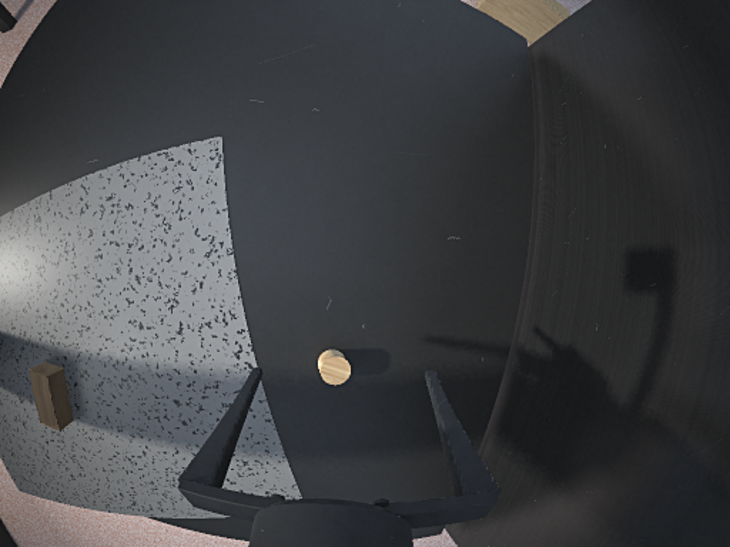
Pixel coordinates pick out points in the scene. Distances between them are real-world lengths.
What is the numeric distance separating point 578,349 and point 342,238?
251mm

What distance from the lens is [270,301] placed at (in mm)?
236

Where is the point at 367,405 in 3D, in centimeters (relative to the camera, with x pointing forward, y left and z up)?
(25.9, -0.2, -12.4)

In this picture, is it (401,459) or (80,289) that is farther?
(401,459)

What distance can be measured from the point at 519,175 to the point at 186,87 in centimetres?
37.2

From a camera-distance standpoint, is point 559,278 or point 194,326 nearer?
point 194,326

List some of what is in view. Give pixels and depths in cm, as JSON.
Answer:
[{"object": "block", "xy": [59, 395], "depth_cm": 16.1}, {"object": "cylinder", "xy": [334, 366], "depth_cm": 22.9}]

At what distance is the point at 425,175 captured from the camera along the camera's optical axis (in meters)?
0.269

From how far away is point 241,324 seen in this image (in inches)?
9.03

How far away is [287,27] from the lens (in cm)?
22.9

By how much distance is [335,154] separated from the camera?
0.810 ft

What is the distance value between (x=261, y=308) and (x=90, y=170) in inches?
8.92

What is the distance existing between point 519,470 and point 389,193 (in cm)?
33.1

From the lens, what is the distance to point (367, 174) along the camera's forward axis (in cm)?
25.5

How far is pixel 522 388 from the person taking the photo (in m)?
0.288

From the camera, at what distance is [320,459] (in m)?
0.248

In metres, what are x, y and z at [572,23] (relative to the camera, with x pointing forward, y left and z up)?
(0.237, -0.299, 0.361)

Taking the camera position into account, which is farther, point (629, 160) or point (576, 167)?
point (576, 167)
